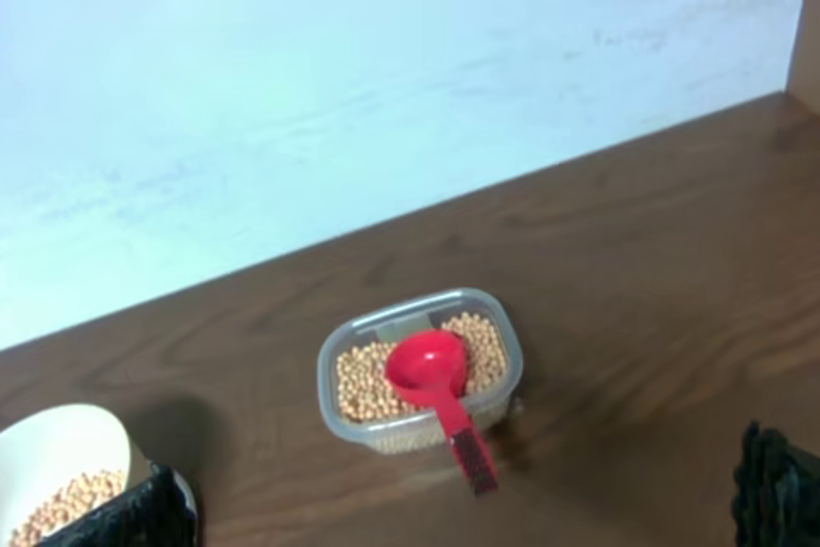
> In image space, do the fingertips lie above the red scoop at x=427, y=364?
no
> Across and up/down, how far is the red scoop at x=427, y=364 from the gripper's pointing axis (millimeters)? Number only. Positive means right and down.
-15, 164
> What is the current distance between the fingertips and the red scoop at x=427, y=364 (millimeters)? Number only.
364
